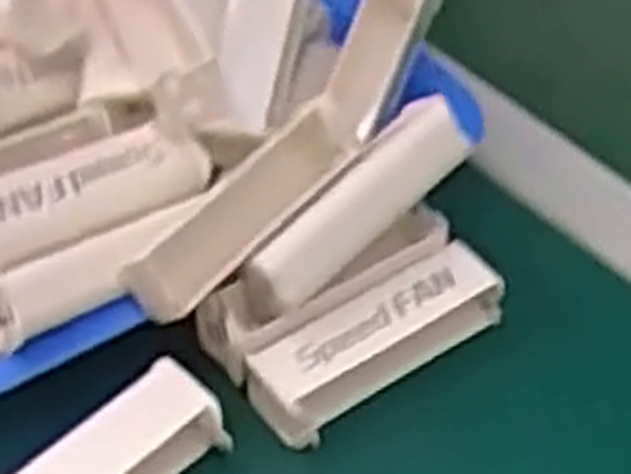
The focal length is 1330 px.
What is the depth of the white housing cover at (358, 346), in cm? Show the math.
Opposite edges: (258, 413), (501, 276)
Real span ~ 10.9 cm
Span in pixels = sqrt((501 - 258)**2 + (413 - 276)**2) = 279 px
Depth = focal length * real span / span in pixels = 1330 * 10.9 / 279 = 52.0 cm
